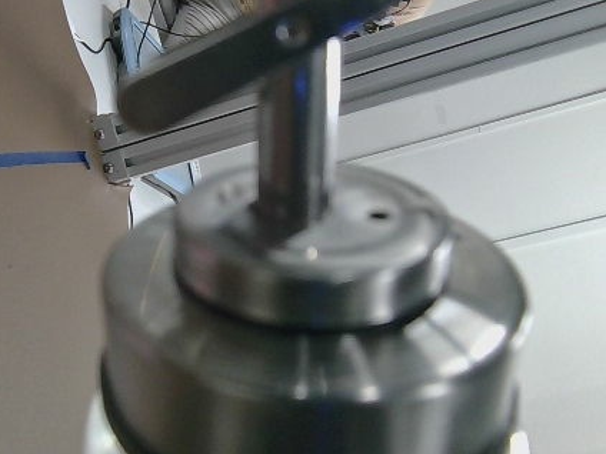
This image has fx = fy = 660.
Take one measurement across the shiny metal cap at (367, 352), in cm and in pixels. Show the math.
True size ≈ 9.3 cm
Edges: (107, 345), (513, 357)
Apparent size = √((513 − 107)² + (357 − 345)²) = 406 px
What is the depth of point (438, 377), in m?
0.14
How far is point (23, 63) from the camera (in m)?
0.54
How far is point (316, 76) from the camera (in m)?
0.14
